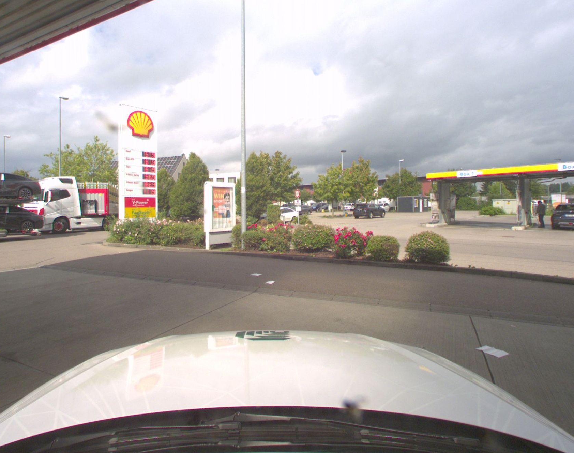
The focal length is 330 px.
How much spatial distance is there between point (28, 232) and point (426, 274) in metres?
20.2

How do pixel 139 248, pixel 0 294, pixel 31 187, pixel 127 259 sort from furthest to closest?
pixel 31 187
pixel 139 248
pixel 127 259
pixel 0 294

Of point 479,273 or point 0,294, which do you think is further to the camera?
point 479,273

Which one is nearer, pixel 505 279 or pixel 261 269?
pixel 505 279

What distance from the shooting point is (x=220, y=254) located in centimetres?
1129

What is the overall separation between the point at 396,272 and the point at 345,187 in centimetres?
3326

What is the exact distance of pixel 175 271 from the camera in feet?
27.0

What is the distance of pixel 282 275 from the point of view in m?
7.66

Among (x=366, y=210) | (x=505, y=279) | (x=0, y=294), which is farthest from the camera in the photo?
(x=366, y=210)

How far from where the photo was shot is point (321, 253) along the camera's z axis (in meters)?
10.4

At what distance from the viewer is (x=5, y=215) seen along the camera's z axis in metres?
16.2

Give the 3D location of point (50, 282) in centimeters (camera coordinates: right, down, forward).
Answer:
(-546, 127, 725)

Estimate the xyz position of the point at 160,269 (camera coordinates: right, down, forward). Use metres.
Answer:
(-3.40, 1.12, 8.61)

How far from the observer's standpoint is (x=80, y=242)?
16.9 meters

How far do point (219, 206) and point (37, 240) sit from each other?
1262 centimetres

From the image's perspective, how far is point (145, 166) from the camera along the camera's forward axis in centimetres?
1705

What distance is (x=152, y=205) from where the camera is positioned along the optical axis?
17.6 m

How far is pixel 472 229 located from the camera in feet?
70.4

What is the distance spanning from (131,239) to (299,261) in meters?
8.69

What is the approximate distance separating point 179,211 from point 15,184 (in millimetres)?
16049

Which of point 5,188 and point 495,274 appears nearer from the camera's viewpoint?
point 495,274

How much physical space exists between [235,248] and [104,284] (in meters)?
6.15

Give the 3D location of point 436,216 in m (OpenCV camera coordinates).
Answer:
(10.51, -0.80, 24.60)
